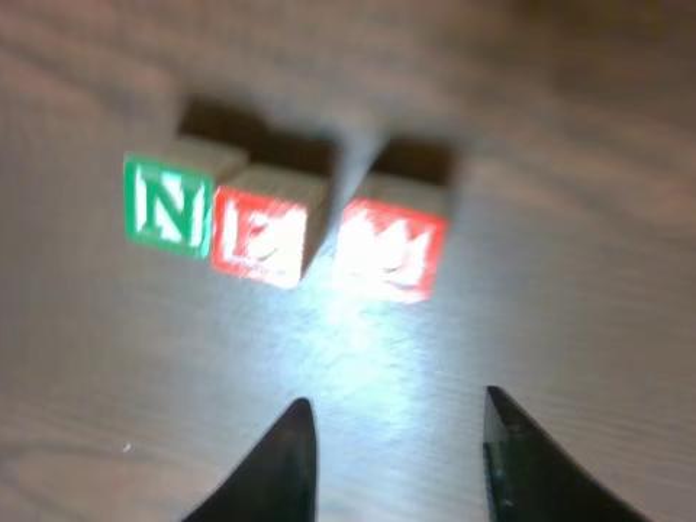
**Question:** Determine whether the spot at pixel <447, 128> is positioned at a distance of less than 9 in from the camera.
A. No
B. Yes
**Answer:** B.

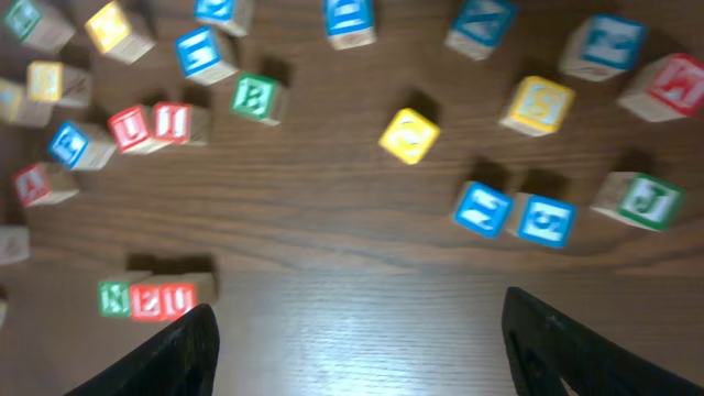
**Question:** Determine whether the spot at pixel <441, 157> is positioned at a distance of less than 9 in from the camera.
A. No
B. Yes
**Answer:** A.

